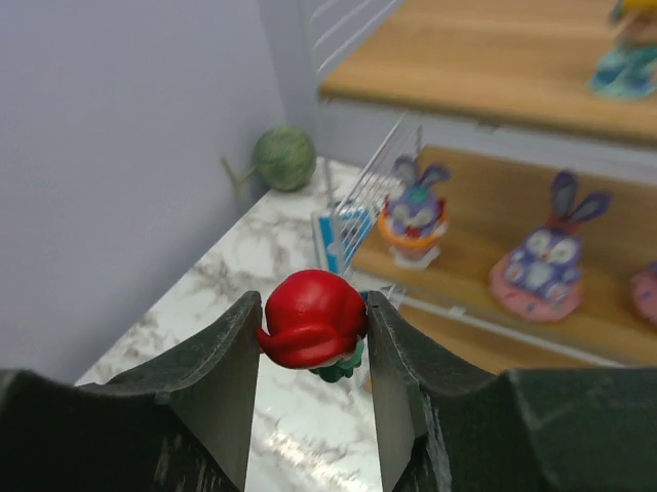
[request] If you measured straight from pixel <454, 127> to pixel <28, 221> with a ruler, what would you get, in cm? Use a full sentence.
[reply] The straight-line distance between pixel <454, 127> and pixel <28, 221> is 53.1 cm.
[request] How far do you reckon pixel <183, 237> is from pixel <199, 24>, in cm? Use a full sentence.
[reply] The distance of pixel <183, 237> from pixel <199, 24> is about 34.7 cm.
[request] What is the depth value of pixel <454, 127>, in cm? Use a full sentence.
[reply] Pixel <454, 127> appears at a camera distance of 19.9 cm.
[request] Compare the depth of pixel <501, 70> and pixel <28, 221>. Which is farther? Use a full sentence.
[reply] Looking at pixel <501, 70> and pixel <28, 221>, the one further back is pixel <28, 221>.
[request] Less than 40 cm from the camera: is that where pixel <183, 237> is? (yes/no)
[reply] no
